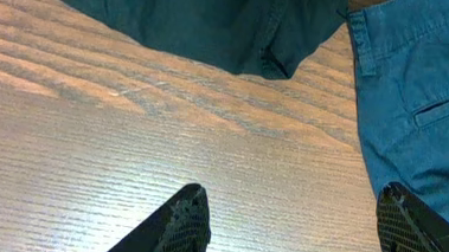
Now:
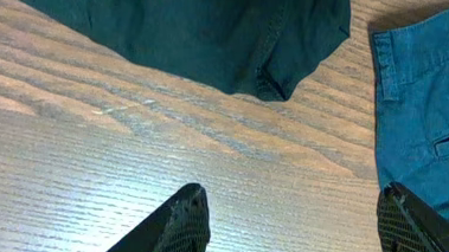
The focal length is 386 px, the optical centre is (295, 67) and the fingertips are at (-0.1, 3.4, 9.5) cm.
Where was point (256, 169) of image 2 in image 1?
[262, 146]
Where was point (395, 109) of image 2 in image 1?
[373, 83]
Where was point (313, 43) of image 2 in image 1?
[312, 25]
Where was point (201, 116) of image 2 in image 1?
[210, 96]
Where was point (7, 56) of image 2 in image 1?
[30, 42]
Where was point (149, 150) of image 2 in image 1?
[162, 129]
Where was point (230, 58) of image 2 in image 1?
[236, 41]
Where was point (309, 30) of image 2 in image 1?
[309, 13]
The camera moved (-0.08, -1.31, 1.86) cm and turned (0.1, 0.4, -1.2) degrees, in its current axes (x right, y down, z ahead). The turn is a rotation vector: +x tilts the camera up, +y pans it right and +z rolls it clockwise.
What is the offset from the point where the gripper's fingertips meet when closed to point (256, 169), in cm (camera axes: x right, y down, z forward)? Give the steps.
In image 1: (262, 146)
Lens distortion: small
Corrected for the turn = (262, 146) rotated by (-0.1, -0.4, 1.2) degrees = (258, 146)
Parallax in y = 146 - 169 = -23 px
Pixels from centre = 146 - 67 = 79 px
Depth = (focal length * move down - pixels from centre * move ahead) / parallax = (386 * (-1.31) - 79 * 1.86) / (-23) = (-505.66 - 146.94) / (-23) = -652.6 / (-23) = 28.4 cm
Right of the camera = (x - centre x) * depth / focal length = (256 - 295) * 28.4 / 386 = -2.9 cm
Down from the camera = (y - centre y) * depth / focal length = (169 - 67) * 28.4 / 386 = 7.5 cm
Offset = (right, down, depth) - fingertips = (-2.9, 7.5, 28.4) - (-0.1, 3.4, 9.5) = (-2.8, 4.1, 18.9) cm
If I closed now, would that point be between the fingertips? no
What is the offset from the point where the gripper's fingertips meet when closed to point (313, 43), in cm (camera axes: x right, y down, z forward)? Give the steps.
In image 1: (312, 25)
Lens distortion: small
Corrected for the turn = (312, 25) rotated by (-0.1, -0.4, 1.2) degrees = (310, 26)
Parallax in y = 26 - 43 = -17 px
Pixels from centre = 26 - 67 = -41 px
Depth = (focal length * move down - pixels from centre * move ahead) / parallax = (386 * (-1.31) - (-41) * 1.86) / (-17) = (-505.66 - (-76.26)) / (-17) = -429.4 / (-17) = 25.3 cm
Right of the camera = (x - centre x) * depth / focal length = (313 - 295) * 25.3 / 386 = 1.2 cm
Down from the camera = (y - centre y) * depth / focal length = (43 - 67) * 25.3 / 386 = -1.6 cm
Offset = (right, down, depth) - fingertips = (1.2, -1.6, 25.3) - (-0.1, 3.4, 9.5) = (1.3, -5.0, 15.8) cm
If I closed now, would that point be between the fingertips? no
